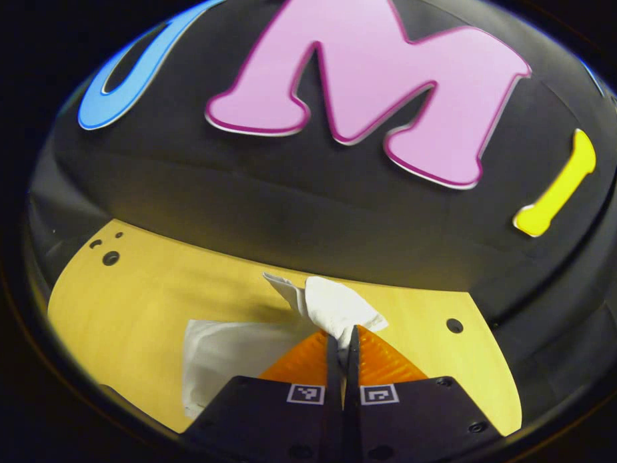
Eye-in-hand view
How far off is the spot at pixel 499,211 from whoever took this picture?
0.244 metres.
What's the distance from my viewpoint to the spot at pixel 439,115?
0.165 metres.
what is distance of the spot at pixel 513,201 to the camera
0.224 metres.
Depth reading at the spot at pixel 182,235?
0.397 metres.
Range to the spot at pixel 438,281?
0.425 metres.
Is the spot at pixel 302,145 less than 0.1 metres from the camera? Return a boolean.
False
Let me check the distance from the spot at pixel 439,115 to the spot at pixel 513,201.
0.219 metres.
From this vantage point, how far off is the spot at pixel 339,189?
0.259 metres.
